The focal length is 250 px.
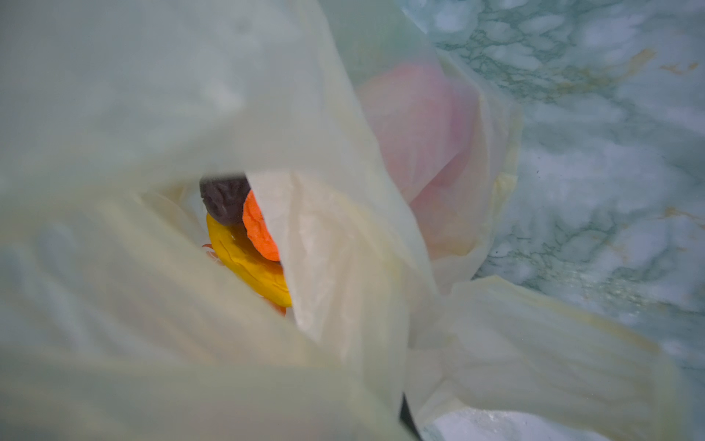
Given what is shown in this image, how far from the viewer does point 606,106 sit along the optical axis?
0.141 m

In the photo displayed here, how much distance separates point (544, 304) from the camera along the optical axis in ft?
0.467

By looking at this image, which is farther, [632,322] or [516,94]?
[516,94]

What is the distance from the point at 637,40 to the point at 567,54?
0.032 metres

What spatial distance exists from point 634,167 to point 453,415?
175mm

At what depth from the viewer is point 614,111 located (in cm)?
13.9

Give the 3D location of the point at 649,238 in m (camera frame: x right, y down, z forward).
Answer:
(0.145, 0.012, 0.129)

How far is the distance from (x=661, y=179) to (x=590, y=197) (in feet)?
0.102

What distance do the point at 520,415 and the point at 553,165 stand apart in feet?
0.466

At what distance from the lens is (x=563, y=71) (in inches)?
5.96

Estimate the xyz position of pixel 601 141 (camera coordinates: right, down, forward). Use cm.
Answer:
(13.1, -3.9, 14.1)

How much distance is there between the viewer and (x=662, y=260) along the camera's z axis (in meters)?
0.126

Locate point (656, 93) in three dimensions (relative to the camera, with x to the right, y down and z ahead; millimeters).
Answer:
(153, -61, 132)

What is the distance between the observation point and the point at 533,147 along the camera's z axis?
0.155 meters

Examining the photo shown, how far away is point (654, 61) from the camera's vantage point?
134 mm

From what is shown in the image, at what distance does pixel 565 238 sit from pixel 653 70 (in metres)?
0.097

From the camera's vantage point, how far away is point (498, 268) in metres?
0.157

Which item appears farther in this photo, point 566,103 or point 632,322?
point 566,103

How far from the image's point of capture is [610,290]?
0.134 meters

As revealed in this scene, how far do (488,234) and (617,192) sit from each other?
6.9 cm

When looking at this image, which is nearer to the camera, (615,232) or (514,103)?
(615,232)
